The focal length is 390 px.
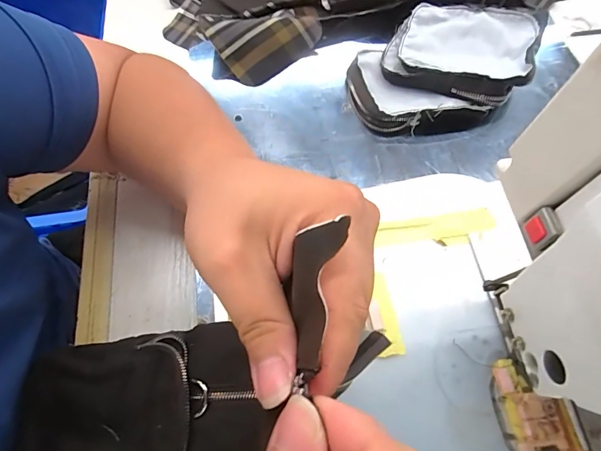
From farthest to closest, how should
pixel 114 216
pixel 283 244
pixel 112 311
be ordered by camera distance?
pixel 114 216 → pixel 112 311 → pixel 283 244

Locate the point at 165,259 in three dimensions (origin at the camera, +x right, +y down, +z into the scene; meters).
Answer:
(-0.135, 0.034, 0.382)

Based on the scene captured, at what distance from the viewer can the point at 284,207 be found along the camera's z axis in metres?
0.158

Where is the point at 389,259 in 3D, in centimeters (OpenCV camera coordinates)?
(8.2, 3.2, 36.0)

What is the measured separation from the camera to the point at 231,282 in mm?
157

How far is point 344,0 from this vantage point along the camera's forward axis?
0.477 metres

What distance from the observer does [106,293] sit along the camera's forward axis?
1.204 ft

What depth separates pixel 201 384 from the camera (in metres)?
0.306

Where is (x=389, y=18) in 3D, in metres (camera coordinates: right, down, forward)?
(0.106, -0.248, 0.476)

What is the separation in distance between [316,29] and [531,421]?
1.457 ft

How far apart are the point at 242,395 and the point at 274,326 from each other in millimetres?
176

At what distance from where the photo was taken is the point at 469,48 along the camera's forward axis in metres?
0.435

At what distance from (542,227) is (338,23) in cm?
36.7

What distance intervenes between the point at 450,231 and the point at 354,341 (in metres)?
0.258

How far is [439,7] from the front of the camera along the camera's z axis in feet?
1.520

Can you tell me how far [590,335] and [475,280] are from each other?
16.9 cm

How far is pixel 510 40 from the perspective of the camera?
430 mm

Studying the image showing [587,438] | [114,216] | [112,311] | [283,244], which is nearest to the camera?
[283,244]

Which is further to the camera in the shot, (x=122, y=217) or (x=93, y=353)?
(x=122, y=217)

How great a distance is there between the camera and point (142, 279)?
0.376 meters

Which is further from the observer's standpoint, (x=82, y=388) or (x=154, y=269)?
(x=154, y=269)

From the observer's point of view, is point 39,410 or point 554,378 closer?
point 554,378

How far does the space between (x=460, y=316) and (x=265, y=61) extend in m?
0.341
